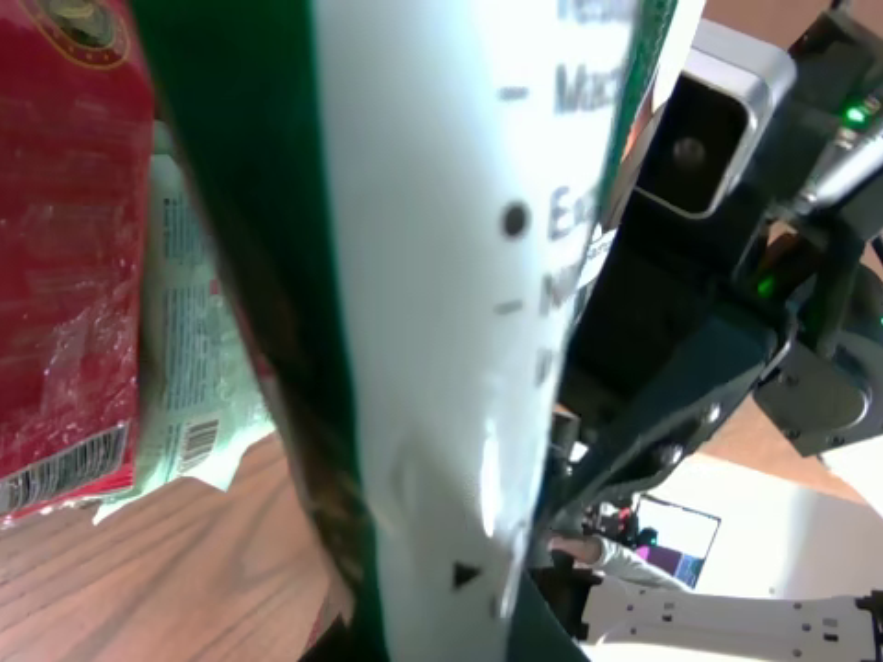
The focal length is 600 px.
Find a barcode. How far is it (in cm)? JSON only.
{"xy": [89, 460], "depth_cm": 16.2}
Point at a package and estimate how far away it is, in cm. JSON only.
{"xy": [206, 416], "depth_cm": 20.1}
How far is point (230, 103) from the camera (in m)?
0.042
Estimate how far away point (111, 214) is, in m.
0.148
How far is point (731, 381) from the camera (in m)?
0.159
